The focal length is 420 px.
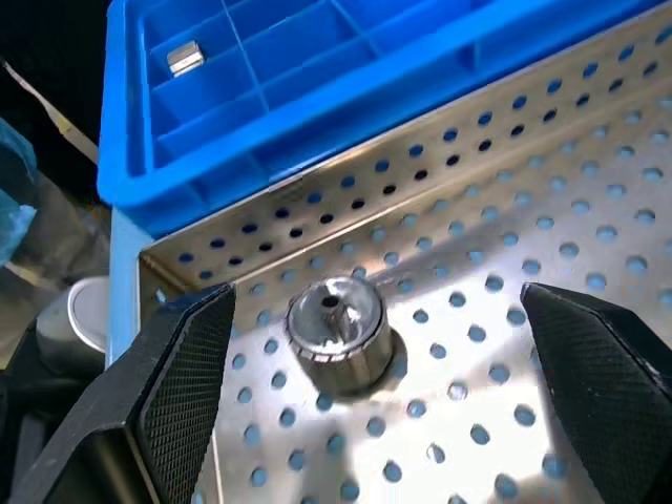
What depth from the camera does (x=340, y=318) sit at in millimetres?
126

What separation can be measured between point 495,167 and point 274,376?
0.389ft

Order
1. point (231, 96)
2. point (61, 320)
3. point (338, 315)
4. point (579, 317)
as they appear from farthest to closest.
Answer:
1. point (61, 320)
2. point (231, 96)
3. point (338, 315)
4. point (579, 317)

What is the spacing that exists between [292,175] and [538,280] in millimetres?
93

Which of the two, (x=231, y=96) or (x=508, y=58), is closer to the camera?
(x=508, y=58)

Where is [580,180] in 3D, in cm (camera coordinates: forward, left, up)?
(15.2, -9.3, 2.7)

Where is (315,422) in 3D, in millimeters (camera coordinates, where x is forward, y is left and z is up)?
(136, 4, -56)

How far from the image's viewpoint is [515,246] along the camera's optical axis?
5.78 inches

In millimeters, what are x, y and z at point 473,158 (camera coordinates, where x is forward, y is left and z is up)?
(167, -58, 38)

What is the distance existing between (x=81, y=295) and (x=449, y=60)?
325mm

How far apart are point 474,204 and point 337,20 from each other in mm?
141

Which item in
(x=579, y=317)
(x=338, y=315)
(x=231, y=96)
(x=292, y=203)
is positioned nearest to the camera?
(x=579, y=317)

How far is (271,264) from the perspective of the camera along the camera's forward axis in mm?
176

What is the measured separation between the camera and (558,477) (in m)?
0.107

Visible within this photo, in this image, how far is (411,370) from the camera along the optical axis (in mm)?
135

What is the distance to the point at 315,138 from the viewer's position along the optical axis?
0.151 m

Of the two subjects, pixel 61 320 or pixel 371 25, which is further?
pixel 61 320

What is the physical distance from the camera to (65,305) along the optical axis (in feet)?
1.057

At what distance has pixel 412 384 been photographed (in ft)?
0.434

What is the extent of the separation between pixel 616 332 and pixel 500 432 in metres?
0.061

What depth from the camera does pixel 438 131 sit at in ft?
0.505

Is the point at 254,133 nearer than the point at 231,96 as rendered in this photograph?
Yes

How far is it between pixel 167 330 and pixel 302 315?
0.201 ft
